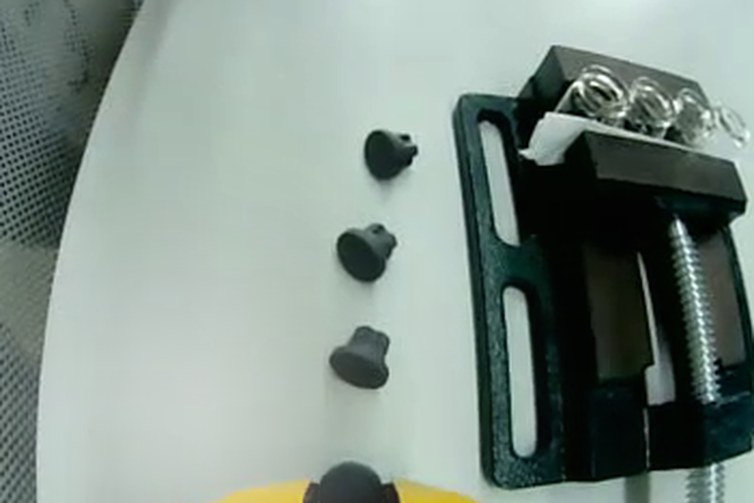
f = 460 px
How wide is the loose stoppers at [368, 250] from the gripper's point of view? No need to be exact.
18mm
